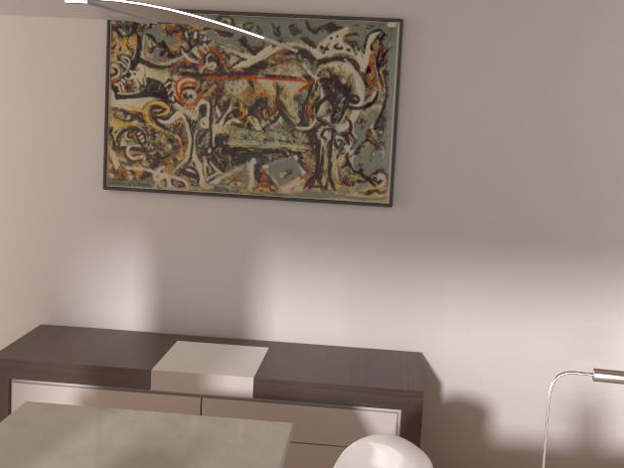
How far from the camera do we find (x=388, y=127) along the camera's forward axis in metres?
3.74

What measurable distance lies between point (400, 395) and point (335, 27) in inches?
60.6

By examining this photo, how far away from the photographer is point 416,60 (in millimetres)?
3694

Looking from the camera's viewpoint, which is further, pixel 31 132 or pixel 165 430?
pixel 31 132

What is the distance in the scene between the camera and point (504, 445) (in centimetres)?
393

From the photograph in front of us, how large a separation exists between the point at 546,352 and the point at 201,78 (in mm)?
1909

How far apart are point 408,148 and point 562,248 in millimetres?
784

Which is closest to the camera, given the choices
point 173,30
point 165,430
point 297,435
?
point 165,430

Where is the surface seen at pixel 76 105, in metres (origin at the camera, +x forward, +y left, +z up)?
(3.87, 1.04, 0.57)

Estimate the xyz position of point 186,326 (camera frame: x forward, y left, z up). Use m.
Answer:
(3.98, 0.56, -0.41)

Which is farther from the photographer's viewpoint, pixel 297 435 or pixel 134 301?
pixel 134 301

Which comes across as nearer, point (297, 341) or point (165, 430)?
point (165, 430)

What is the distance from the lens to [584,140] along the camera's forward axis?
3.68 meters

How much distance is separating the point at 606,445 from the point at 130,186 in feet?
7.76

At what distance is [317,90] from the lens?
3741 mm

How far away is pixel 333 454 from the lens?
3.44m

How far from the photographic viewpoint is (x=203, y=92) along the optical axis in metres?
3.79

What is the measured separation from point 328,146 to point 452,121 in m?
0.54

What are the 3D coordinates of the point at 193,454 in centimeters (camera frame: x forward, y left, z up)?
(234, 31, -57)

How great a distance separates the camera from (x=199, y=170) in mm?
3848

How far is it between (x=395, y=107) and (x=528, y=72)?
1.88 feet

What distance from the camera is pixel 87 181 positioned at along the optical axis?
3920 millimetres

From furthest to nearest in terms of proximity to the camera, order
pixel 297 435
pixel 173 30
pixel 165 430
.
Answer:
pixel 173 30 > pixel 297 435 > pixel 165 430
